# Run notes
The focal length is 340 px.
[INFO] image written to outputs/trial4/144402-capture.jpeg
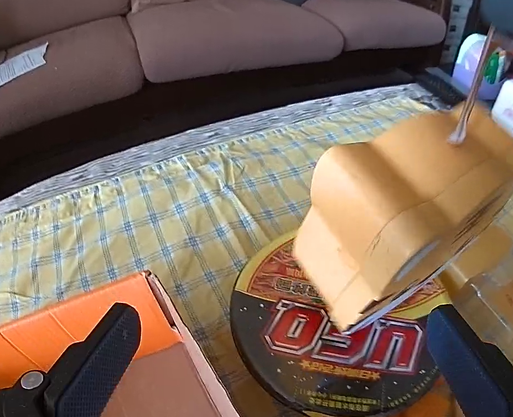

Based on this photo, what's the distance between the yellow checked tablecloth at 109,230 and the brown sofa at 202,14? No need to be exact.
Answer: Taking depth into account, the yellow checked tablecloth at 109,230 and the brown sofa at 202,14 are 85 centimeters apart.
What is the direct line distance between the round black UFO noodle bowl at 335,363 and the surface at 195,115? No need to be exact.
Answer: The direct distance between the round black UFO noodle bowl at 335,363 and the surface at 195,115 works out to 87 centimeters.
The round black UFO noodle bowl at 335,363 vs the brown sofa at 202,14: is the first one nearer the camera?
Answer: Yes
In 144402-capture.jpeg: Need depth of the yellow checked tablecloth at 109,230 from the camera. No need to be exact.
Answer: The distance between the lens and the yellow checked tablecloth at 109,230 is 33 centimeters.
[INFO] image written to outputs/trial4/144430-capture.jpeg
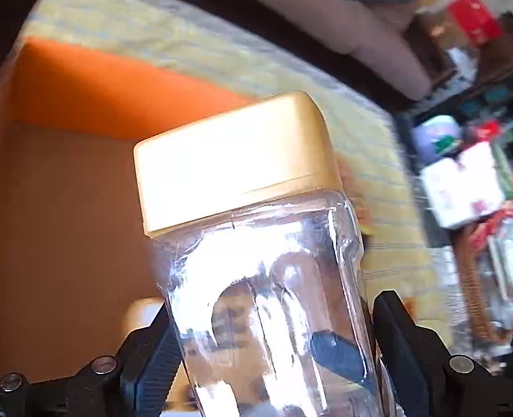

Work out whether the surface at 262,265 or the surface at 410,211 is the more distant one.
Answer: Given the surface at 262,265 and the surface at 410,211, the farther one from the lens is the surface at 410,211.
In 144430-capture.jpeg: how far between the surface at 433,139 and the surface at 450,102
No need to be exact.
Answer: The segment joining the surface at 433,139 and the surface at 450,102 has a length of 169 centimeters.
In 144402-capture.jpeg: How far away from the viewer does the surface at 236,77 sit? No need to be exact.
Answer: The surface at 236,77 lies at roughly 92 centimeters from the camera.
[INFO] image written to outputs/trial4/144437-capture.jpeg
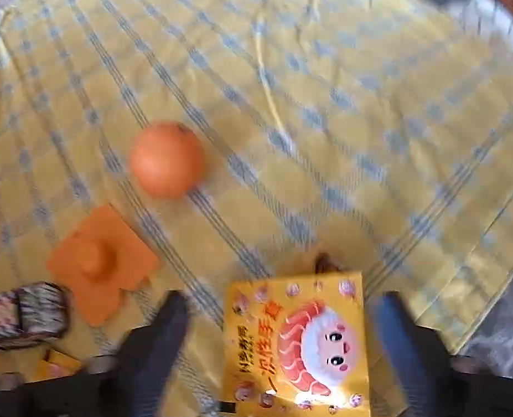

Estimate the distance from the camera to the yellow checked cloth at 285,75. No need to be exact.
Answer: Along the camera's viewing axis, the yellow checked cloth at 285,75 is 22 centimeters out.
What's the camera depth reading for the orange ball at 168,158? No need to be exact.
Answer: The image puts the orange ball at 168,158 at a depth of 16 centimeters.
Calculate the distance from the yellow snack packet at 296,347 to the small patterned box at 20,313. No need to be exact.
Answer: The yellow snack packet at 296,347 and the small patterned box at 20,313 sit about 13 centimeters from each other.
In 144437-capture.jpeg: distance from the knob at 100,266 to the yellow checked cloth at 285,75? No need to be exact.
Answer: The estimated distance from the yellow checked cloth at 285,75 to the knob at 100,266 is 17 centimeters.
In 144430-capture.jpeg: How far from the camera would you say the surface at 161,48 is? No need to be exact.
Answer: The camera's distance to the surface at 161,48 comes out to 39 centimeters.
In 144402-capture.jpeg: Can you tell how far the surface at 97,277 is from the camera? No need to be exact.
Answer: The surface at 97,277 sits 29 centimeters from the camera.
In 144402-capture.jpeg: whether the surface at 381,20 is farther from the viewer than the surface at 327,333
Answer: Yes
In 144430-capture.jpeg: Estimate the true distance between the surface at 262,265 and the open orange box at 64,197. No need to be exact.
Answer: A string stretched from the surface at 262,265 to the open orange box at 64,197 would measure 22 centimeters.
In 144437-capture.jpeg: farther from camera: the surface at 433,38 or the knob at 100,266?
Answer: Of the surface at 433,38 and the knob at 100,266, the more remote from the camera is the surface at 433,38.
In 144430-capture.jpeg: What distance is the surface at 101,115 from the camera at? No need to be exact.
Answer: The camera's distance to the surface at 101,115 comes out to 26 centimeters.
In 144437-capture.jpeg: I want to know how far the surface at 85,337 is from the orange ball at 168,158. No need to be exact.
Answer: Going straight from the surface at 85,337 to the orange ball at 168,158 covers 10 centimeters.
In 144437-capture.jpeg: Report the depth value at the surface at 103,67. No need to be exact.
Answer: The surface at 103,67 lies at roughly 23 centimeters from the camera.
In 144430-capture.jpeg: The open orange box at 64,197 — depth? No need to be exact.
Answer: The open orange box at 64,197 has a depth from the camera of 25 centimeters.
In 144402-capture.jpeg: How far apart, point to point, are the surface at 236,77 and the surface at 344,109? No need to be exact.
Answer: The surface at 236,77 and the surface at 344,109 are 51 centimeters apart.
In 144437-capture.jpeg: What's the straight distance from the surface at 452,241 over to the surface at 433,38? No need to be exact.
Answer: The estimated distance from the surface at 433,38 to the surface at 452,241 is 21 centimeters.
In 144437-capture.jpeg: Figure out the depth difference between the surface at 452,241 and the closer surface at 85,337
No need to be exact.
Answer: The surface at 452,241 is farther from the camera than the surface at 85,337 by 3 centimeters.
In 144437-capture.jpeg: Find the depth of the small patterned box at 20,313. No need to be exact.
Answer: Measured from the camera, the small patterned box at 20,313 is 13 centimeters away.
